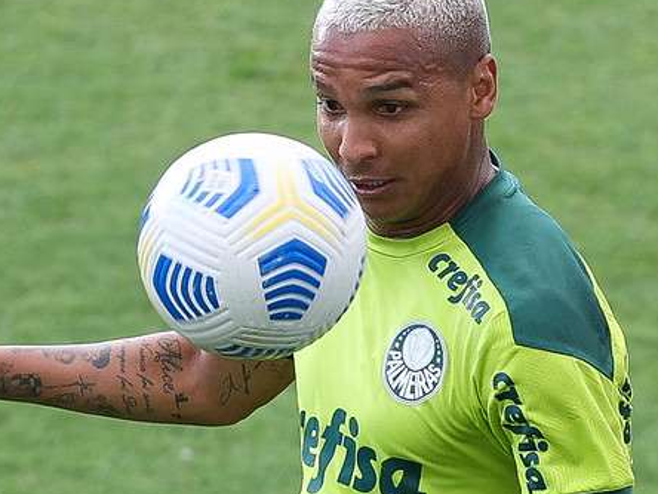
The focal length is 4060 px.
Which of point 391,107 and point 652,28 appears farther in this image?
point 652,28

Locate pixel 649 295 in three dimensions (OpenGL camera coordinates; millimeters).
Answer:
(1702, -259, -21561)

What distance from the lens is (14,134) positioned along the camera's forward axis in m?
24.9

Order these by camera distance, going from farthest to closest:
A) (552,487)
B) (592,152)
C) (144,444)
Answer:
(592,152)
(144,444)
(552,487)

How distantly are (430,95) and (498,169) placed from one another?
62cm

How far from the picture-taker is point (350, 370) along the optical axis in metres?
8.84

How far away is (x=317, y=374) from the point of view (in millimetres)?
9018

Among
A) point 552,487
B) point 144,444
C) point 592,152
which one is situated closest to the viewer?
point 552,487

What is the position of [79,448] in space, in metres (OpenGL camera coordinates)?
(-1.15, -0.92, -18.62)

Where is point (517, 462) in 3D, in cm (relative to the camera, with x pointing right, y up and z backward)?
(38, -43, -812)

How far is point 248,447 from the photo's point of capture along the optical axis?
18.7m

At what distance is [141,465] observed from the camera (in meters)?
18.4

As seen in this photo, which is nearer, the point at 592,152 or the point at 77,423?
the point at 77,423

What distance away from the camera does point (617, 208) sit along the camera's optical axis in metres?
23.6

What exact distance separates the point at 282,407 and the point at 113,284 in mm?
2227

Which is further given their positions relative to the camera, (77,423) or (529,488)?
(77,423)

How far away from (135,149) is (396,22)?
53.7 ft

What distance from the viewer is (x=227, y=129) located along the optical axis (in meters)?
24.9

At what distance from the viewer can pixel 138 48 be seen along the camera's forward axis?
88.8ft

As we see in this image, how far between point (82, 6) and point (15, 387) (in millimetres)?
18449

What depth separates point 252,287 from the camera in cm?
789

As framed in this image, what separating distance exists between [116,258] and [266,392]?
1217 cm

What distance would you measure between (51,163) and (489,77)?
51.7ft
